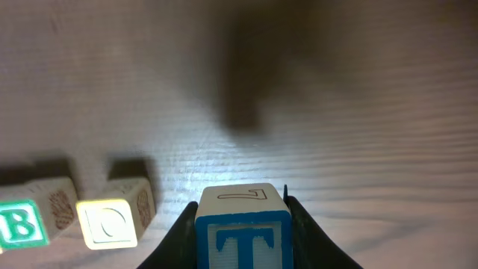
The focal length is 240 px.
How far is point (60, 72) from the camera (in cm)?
14.7
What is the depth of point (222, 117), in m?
0.150
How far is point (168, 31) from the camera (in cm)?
14.0
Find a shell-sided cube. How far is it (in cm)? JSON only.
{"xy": [243, 225], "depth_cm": 7.5}
